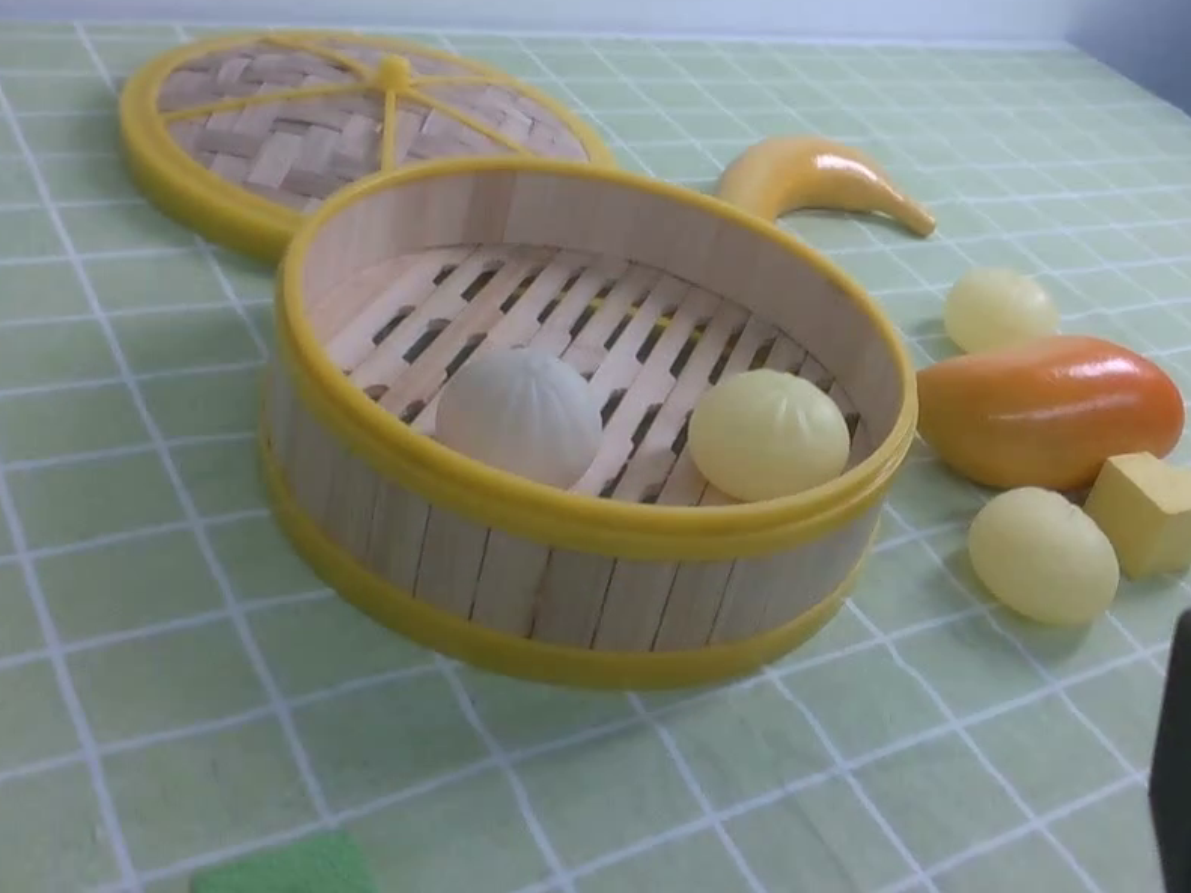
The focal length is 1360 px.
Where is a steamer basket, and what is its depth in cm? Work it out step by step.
Position in the image: (613, 582)
Endpoints: (268, 375), (893, 475)
Size in pixels = √((893 - 268)² + (475 - 375)²) = 633 px
Real size ≈ 19.7 cm
Distance = focal length · real size / size in pixels = 1360 · 19.7 / 633 = 42.3 cm
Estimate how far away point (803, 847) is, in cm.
37.9
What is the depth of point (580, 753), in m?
0.385
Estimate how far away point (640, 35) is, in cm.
89.1
